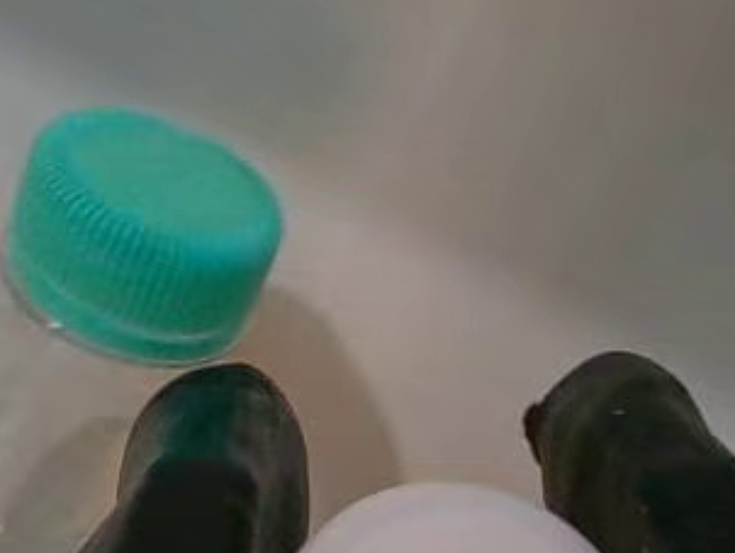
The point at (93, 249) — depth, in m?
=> approximately 0.102 metres
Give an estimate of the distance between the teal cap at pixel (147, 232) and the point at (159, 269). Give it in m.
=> approximately 0.004 metres
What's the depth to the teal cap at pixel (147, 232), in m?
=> approximately 0.102 metres
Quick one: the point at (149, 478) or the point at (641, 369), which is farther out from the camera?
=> the point at (641, 369)
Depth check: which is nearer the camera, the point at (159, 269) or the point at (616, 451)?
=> the point at (616, 451)
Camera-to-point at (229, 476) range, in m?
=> approximately 0.076 metres
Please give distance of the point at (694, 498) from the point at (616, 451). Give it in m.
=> approximately 0.010 metres
